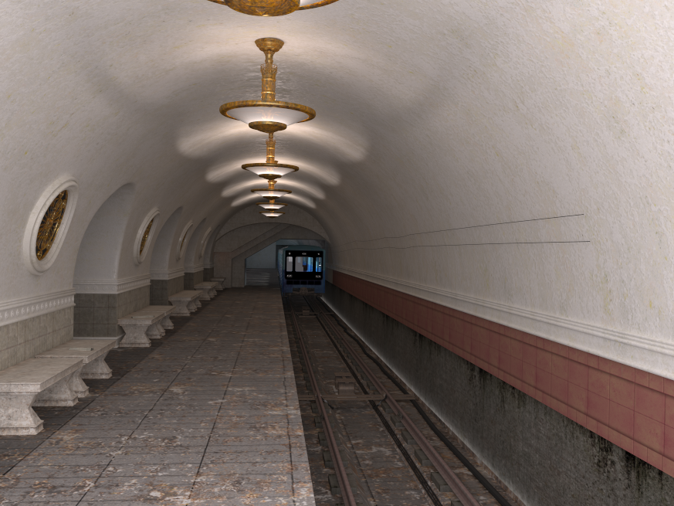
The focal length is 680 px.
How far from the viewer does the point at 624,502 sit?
5.53m

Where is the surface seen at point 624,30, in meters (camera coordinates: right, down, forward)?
(1.68, -1.30, 3.95)

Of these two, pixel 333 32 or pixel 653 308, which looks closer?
pixel 653 308

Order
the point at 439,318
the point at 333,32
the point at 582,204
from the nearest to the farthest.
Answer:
the point at 582,204
the point at 333,32
the point at 439,318

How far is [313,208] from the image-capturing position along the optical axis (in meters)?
27.6

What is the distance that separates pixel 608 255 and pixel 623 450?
5.30 ft

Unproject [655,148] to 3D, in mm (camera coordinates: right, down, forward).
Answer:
(2067, -676, 4381)

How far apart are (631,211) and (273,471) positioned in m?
3.47

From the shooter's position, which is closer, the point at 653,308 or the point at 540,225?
the point at 653,308

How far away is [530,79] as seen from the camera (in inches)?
209

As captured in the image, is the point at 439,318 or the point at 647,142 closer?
the point at 647,142

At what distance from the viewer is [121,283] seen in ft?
41.9

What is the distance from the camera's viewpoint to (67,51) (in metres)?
5.74

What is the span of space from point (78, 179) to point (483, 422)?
6.15 meters

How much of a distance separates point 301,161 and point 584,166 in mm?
11433

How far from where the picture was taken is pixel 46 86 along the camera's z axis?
19.8ft

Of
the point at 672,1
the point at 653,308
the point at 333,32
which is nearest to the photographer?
the point at 672,1

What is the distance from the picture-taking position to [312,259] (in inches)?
1362

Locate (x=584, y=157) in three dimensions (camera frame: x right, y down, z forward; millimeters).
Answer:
(1946, -745, 5322)

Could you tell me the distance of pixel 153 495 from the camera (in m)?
5.06

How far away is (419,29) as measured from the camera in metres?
5.86

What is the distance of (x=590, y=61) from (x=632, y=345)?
2.19m

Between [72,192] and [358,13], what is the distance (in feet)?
14.2
